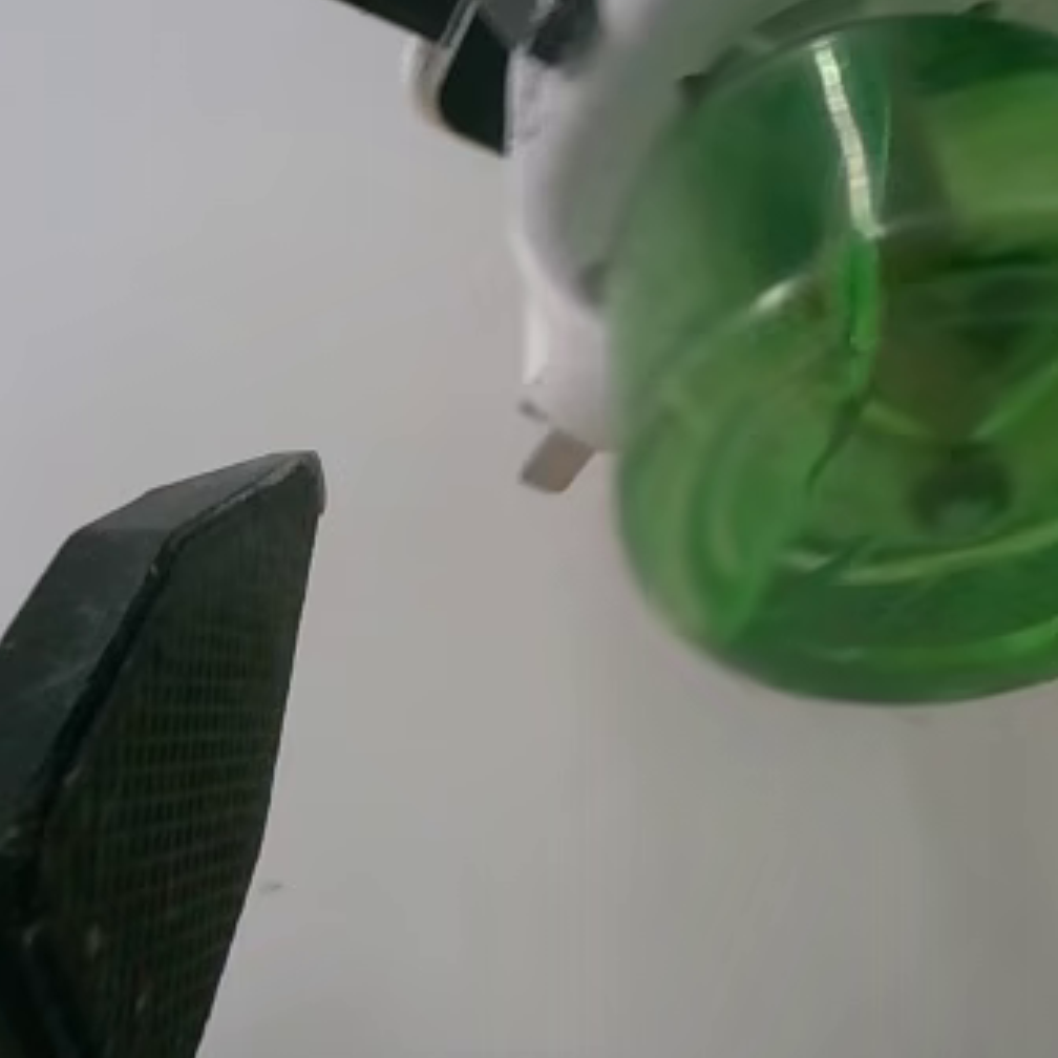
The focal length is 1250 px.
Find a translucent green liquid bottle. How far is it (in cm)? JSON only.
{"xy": [958, 382], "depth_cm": 8.0}
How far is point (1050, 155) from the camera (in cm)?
7.8
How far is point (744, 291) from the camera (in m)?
0.078
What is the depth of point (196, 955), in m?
0.073
